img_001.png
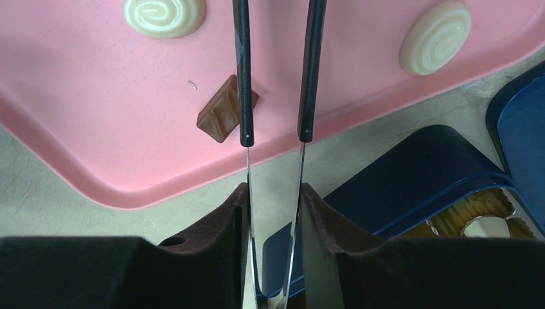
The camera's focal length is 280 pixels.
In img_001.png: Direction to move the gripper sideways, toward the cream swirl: left.
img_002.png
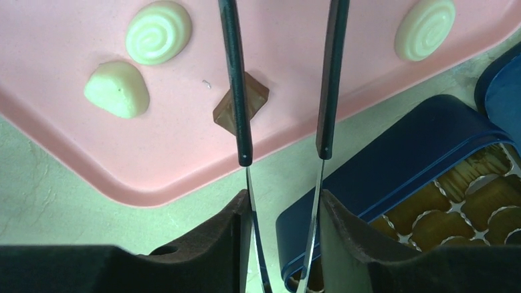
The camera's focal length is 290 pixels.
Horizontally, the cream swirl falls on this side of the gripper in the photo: left
